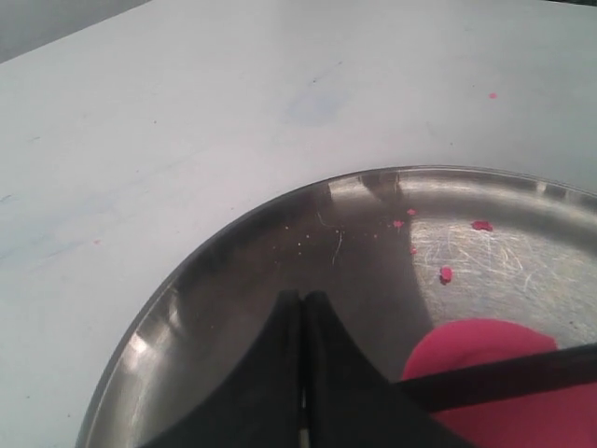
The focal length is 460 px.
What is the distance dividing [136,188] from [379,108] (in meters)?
0.174

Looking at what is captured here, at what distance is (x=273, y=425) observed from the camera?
6.4 centimetres

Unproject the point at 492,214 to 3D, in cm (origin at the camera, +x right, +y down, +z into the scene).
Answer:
(9.9, 0.6, 23.3)

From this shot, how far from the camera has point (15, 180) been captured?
0.279 meters

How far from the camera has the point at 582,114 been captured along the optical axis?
1.026ft

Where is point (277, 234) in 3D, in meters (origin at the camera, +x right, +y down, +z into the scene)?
(-0.009, 0.015, 0.224)

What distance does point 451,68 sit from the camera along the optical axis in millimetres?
373

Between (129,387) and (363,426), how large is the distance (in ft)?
0.441

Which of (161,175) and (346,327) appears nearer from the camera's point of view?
(346,327)

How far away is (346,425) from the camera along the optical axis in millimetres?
64

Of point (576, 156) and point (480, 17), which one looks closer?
point (576, 156)

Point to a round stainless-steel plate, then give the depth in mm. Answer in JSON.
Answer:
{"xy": [233, 271], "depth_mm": 208}

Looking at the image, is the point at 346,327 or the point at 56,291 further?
the point at 56,291

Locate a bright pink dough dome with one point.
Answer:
(466,345)

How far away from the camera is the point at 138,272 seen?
0.219 m

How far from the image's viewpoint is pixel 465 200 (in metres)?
0.237

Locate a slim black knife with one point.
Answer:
(494, 377)

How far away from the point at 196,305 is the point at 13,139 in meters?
0.213

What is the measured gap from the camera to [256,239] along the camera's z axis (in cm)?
22.1
